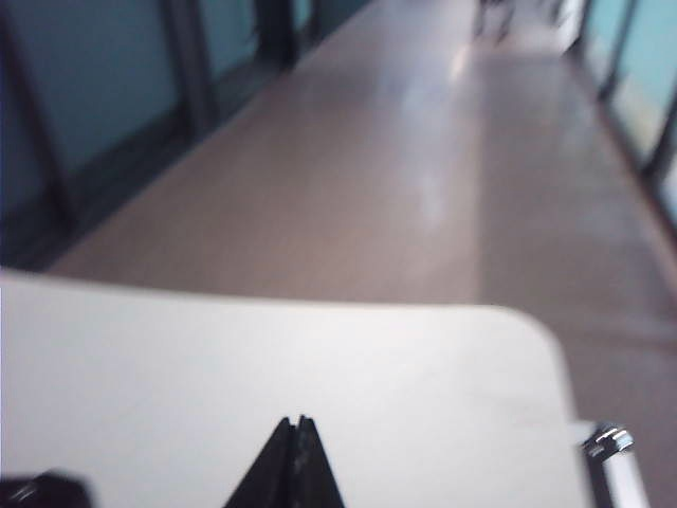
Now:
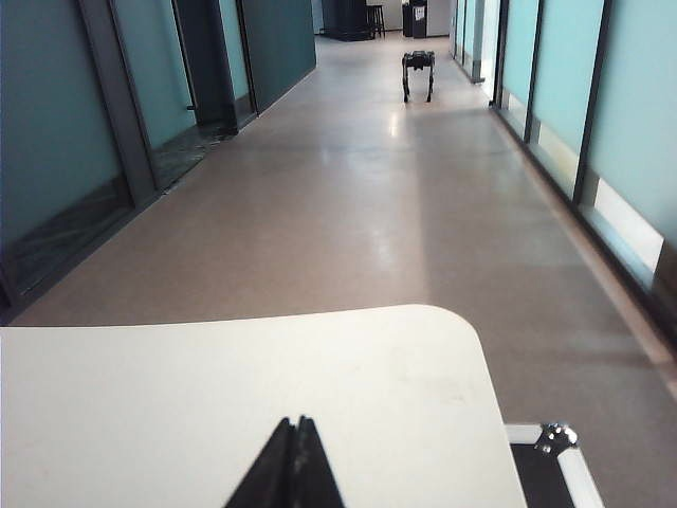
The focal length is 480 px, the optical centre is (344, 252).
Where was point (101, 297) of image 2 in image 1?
[158, 229]
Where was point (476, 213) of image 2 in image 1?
[538, 174]
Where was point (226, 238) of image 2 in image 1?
[279, 180]
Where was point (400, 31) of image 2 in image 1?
out of view
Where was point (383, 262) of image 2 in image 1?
[434, 220]
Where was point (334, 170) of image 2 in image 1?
[392, 115]
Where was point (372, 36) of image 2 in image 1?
out of view
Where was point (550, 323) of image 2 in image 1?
[603, 301]
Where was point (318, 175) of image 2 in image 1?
[375, 118]
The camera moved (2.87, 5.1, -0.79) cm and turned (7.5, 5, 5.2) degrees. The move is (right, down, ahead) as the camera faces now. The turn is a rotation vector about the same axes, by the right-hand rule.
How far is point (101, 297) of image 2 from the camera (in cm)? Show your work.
Match in image 1: (158, 229)
Lens distortion: small
Without the rotation = (158, 229) rotated by (-7.5, -5, -5.2) degrees = (109, 312)
Shift in y = 312 - 297 = 15 px
Pixels from centre = 312 - 252 = 60 px
Depth = (focal length * move down - pixels from centre * move ahead) / shift = (480 * 5.1 - 60 * (-0.79)) / 15 = (2448 - (-47.4)) / 15 = 2495.4 / 15 = 166.4 cm
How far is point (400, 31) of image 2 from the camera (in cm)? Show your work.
Match in image 1: out of view, so can't triangulate
Depth ~ 558.5 cm
